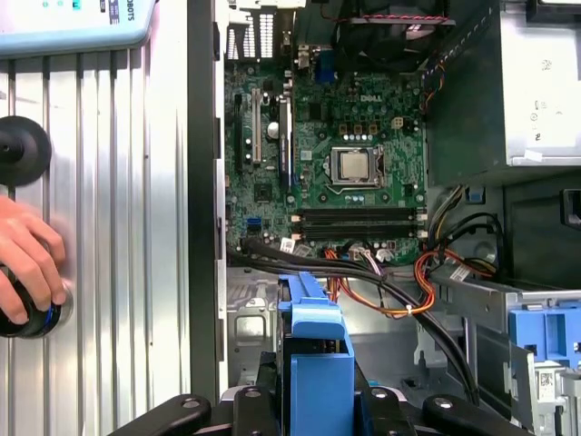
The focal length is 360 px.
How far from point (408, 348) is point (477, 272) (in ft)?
0.422

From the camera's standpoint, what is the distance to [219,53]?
0.897 ft

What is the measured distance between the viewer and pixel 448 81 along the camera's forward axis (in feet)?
1.281

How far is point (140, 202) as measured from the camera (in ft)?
1.414

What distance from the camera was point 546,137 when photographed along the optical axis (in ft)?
0.979

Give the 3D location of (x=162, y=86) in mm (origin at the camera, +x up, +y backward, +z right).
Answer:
(166, -437, -157)

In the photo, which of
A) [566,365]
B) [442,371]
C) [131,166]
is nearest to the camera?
[566,365]

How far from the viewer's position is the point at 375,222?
0.426 metres

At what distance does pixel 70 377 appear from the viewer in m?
0.418

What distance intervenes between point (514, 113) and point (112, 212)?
430mm

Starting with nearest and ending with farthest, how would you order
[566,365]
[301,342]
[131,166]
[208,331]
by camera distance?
1. [301,342]
2. [208,331]
3. [566,365]
4. [131,166]

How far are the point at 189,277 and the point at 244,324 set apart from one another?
18.9 centimetres

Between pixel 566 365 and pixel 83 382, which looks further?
pixel 83 382

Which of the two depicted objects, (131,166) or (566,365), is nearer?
(566,365)

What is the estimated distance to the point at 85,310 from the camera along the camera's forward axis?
0.423 meters

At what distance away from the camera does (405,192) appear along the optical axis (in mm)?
429

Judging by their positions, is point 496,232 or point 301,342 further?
point 496,232

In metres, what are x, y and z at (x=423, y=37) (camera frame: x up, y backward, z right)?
(0.171, -0.329, 0.123)

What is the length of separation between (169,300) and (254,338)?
112 mm

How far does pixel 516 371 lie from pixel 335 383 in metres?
0.237

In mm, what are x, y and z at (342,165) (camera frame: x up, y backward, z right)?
(67, -425, 61)

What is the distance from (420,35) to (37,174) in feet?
1.462

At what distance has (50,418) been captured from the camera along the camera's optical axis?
414 millimetres
